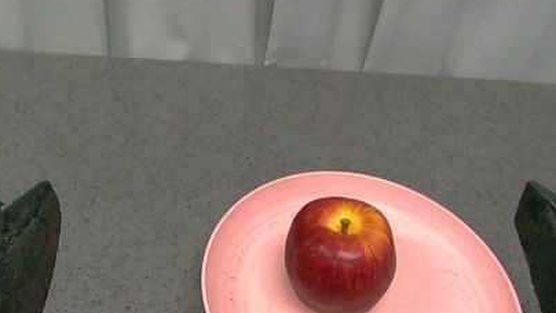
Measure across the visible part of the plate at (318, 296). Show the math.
Real size ≈ 22.5 cm
Edges: (202, 296), (516, 296)
Apparent size = 516 - 202 = 314 px
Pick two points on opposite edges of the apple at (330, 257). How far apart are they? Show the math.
Real size ≈ 7.3 cm
Edges: (285, 257), (395, 257)
Apparent size = 395 - 285 = 110 px
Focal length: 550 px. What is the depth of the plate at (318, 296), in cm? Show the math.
Distance = focal length · real size / apparent size = 550 · 22.5 / 314 = 39.4 cm
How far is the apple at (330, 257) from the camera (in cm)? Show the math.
Distance = focal length · real size / apparent size = 550 · 7.3 / 110 = 36.5 cm
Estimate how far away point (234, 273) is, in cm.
41.4
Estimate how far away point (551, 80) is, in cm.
71.5
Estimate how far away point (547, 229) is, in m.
0.090
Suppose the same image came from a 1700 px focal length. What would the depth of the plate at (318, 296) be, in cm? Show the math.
Distance = focal length · real size / apparent size = 1700 · 22.5 / 314 = 121.8 cm
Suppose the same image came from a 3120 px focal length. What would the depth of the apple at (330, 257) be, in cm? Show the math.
Distance = focal length · real size / apparent size = 3120 · 7.3 / 110 = 207.1 cm
